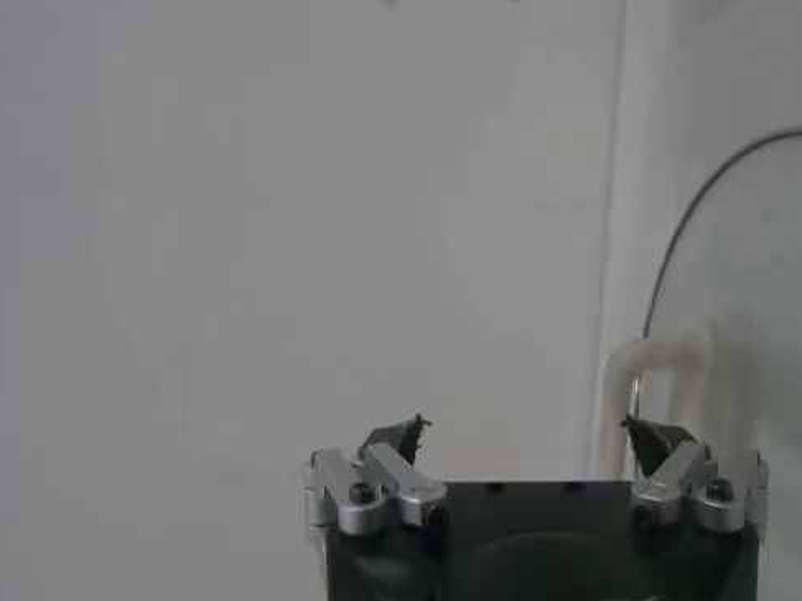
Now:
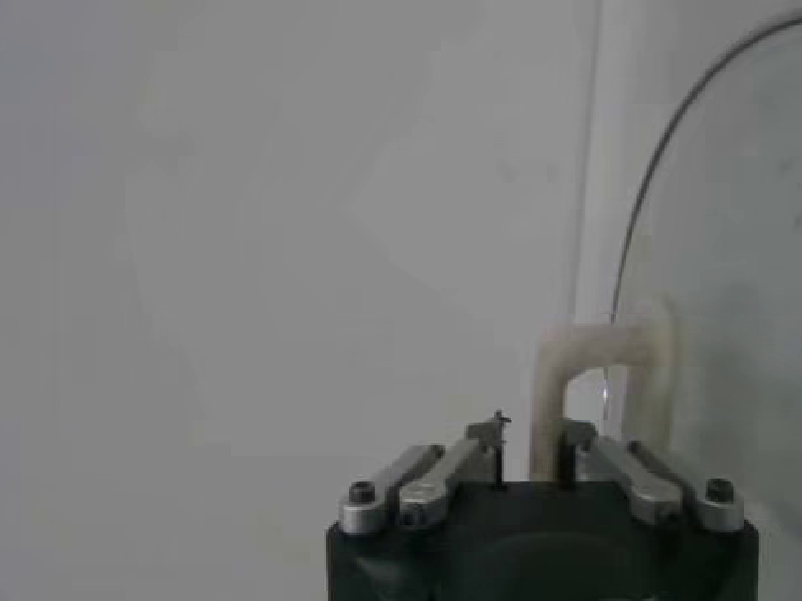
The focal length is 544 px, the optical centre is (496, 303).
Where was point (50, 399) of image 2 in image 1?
[153, 403]
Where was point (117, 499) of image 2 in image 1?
[206, 491]
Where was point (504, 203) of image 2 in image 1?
[537, 231]
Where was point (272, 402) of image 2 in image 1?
[337, 406]
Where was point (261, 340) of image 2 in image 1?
[328, 352]
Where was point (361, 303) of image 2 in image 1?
[414, 320]
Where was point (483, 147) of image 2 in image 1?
[518, 183]
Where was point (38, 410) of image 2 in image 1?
[143, 413]
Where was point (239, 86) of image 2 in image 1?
[312, 136]
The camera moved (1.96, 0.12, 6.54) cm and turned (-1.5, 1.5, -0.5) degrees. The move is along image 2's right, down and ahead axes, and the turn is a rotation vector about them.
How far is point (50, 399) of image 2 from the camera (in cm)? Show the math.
Match in image 1: (153, 403)
Lens distortion: small
Corrected for the turn = (153, 403) rotated by (1.5, -1.5, 0.5) degrees = (134, 387)
Shift in x = 134 - 50 = 84 px
Pixels from centre = 134 - 496 = -362 px
Depth = (focal length × move right - pixels from centre × move ahead) / shift = (544 × 1.96 - (-362) × 6.54) / 84 = (1066.24 - (-2367.48)) / 84 = 3433.72 / 84 = 40.9 cm
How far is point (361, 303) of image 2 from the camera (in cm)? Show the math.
Match in image 1: (414, 320)
Lens distortion: small
Corrected for the turn = (414, 320) rotated by (1.5, -1.5, 0.5) degrees = (399, 305)
Shift in x = 399 - 361 = 38 px
Pixels from centre = 399 - 496 = -97 px
Depth = (focal length × move right - pixels from centre × move ahead) / shift = (544 × 1.96 - (-97) × 6.54) / 38 = (1066.24 - (-634.38)) / 38 = 1700.62 / 38 = 44.8 cm
